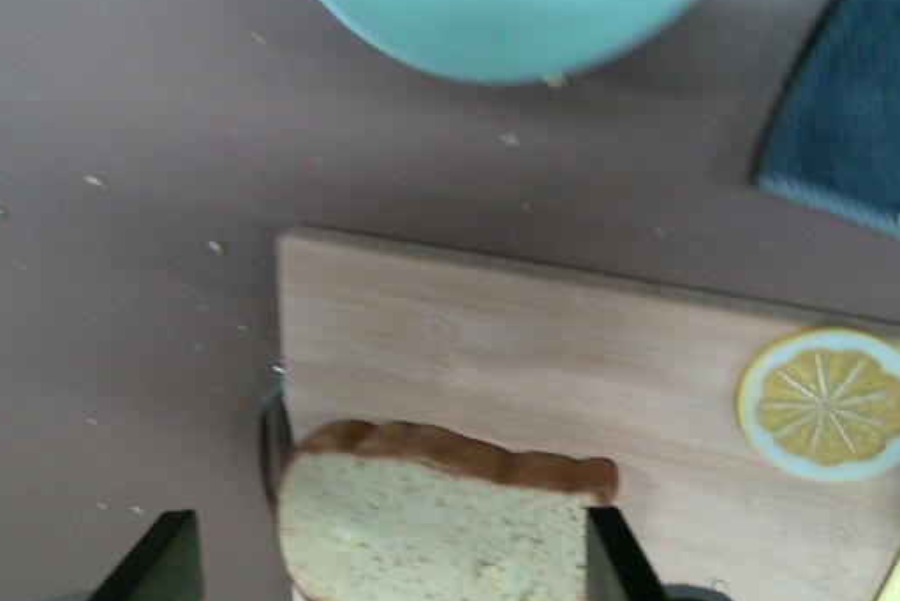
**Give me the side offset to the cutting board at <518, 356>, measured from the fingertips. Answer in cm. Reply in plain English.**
Laterally, the cutting board at <518, 356> lies away from the gripper tips by 4.2 cm right.

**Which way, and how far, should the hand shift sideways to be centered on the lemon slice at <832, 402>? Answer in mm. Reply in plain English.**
The lateral shift required before the jaws line up with the lemon slice at <832, 402> is 145 mm right.

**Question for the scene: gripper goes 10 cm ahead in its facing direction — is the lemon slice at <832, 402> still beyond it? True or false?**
False.

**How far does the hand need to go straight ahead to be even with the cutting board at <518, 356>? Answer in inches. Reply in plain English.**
Depth-wise, along the approach, the cutting board at <518, 356> lies in front of the fingers by 3.9 in.

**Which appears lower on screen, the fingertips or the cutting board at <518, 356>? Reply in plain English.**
In the photo, the fingertips appear lower than the cutting board at <518, 356>.

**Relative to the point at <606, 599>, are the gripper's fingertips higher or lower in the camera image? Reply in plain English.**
In the camera image, the gripper's fingertips appear higher than the point at <606, 599>.

